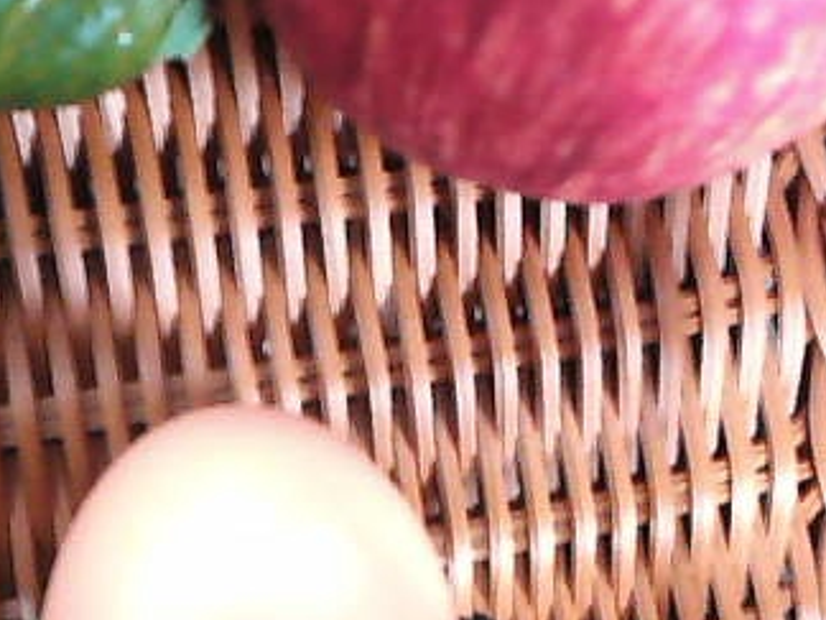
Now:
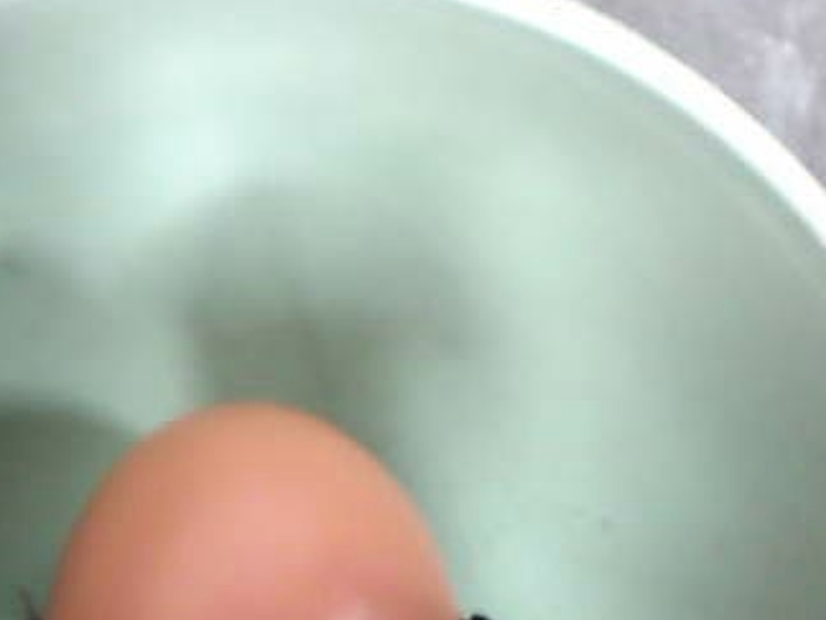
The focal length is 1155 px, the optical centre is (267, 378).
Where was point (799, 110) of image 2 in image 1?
out of view
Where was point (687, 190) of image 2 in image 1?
out of view
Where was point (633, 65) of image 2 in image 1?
out of view
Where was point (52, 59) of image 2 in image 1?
out of view
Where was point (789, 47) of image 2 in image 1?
out of view
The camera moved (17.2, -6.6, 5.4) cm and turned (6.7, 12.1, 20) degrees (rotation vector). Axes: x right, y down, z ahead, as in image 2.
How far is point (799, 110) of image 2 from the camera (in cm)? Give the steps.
Match in image 1: out of view, so can't triangulate
Depth ~ 18.2 cm
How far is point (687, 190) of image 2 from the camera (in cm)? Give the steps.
Match in image 1: out of view, so can't triangulate
Depth ~ 10.7 cm
